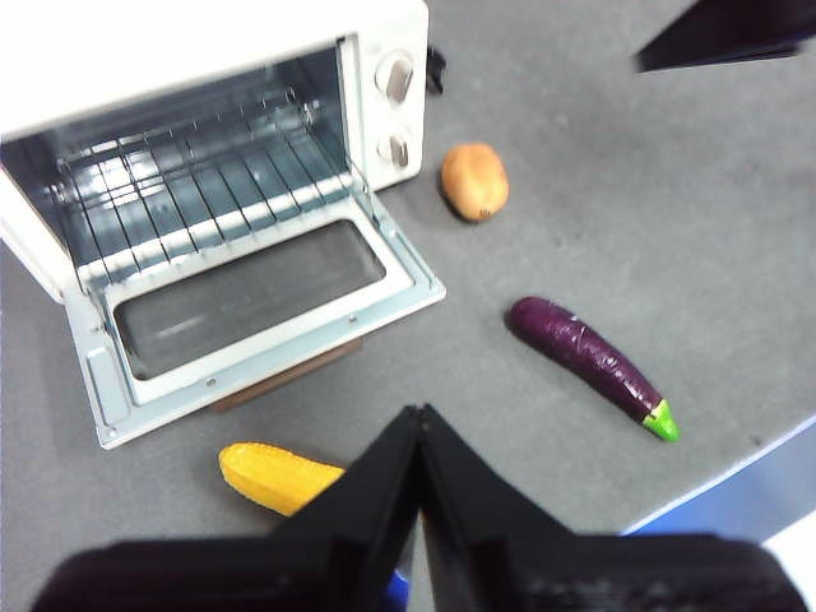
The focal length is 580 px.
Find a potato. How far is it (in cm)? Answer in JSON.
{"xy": [473, 180], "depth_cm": 56.7}
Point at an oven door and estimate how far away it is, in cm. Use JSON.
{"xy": [254, 307], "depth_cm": 54.8}
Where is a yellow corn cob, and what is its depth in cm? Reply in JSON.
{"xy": [281, 476], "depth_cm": 41.8}
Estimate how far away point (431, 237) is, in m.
0.599
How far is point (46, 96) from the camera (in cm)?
38.0
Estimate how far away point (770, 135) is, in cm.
68.8
